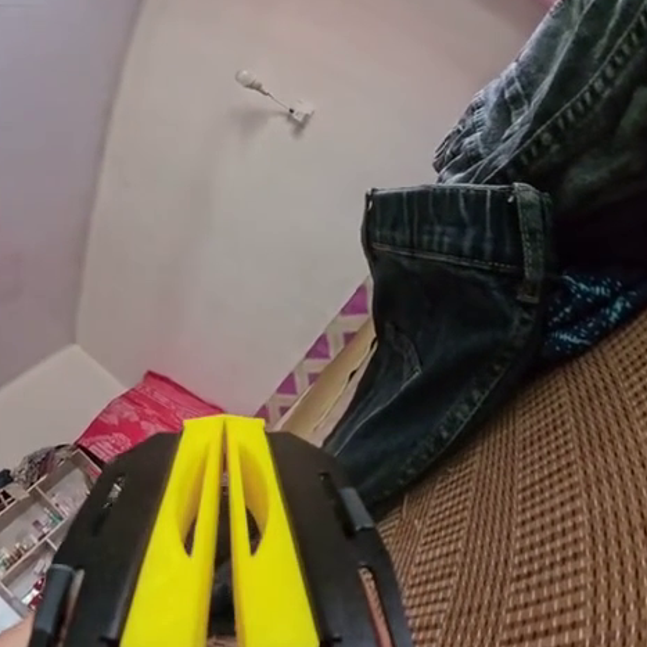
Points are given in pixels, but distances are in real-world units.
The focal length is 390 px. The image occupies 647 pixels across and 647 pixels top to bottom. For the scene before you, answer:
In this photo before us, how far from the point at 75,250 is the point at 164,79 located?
139.7 centimetres

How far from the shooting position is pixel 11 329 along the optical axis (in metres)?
2.320

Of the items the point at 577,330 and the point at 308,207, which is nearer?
the point at 577,330

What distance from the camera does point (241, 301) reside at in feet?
7.652

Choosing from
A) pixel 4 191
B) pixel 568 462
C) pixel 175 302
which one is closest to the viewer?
pixel 568 462

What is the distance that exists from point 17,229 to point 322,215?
1.799 m

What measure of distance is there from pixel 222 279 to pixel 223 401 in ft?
3.029

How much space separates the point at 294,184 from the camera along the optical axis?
6.356 feet

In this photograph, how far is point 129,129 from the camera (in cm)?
210.5

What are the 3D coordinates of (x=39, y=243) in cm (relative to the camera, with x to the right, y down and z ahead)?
(-180.5, -63.5, 217.1)

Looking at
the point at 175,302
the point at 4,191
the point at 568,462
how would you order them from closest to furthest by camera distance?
the point at 568,462
the point at 4,191
the point at 175,302

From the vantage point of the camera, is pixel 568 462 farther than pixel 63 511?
No

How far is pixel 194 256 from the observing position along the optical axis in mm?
2324

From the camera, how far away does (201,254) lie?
7.543ft

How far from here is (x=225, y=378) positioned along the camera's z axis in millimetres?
2626

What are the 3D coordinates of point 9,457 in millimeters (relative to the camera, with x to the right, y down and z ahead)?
(-2335, 910, 2194)

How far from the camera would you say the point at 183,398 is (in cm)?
277.4

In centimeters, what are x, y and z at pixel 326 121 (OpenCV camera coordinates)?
(5.0, -92.7, 175.2)

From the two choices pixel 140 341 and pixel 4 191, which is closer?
pixel 4 191

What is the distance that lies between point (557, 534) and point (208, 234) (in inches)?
88.45

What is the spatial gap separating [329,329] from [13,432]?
8.281 feet

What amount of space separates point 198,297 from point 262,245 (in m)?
0.600

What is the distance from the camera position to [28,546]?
1794 millimetres
